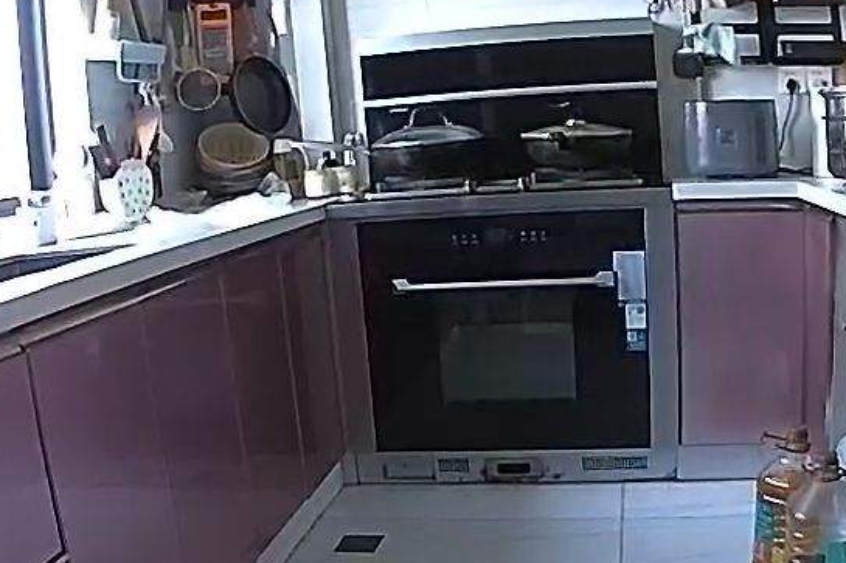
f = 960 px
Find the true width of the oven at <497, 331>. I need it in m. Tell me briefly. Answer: In reality, the oven at <497, 331> is 0.82 metres wide.
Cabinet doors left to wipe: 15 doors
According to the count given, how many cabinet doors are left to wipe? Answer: 15 doors
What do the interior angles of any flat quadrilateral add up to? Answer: They add up to 360 degrees.
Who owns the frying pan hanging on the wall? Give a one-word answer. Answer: Unknown
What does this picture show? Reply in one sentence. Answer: It shows a kitchen with glossy reddish-purple cabinets, a built-in stove with two lidded pans on top, and bottles standing on the pale floor.
